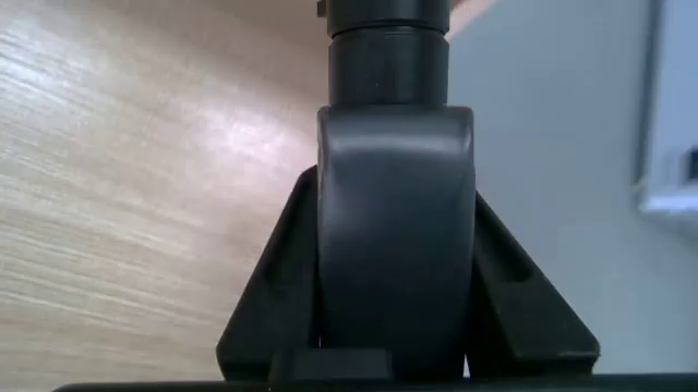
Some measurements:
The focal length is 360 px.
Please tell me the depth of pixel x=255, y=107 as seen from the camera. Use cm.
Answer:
Estimated at 31.2cm.
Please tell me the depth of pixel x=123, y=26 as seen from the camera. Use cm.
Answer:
Estimated at 28.1cm.
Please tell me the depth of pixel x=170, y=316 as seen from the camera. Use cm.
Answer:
Estimated at 27.3cm.
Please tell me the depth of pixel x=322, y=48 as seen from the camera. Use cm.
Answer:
Estimated at 34.0cm.
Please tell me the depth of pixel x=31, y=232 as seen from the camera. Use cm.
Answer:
Estimated at 24.7cm.
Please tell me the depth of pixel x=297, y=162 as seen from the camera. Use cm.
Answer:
Estimated at 32.0cm.
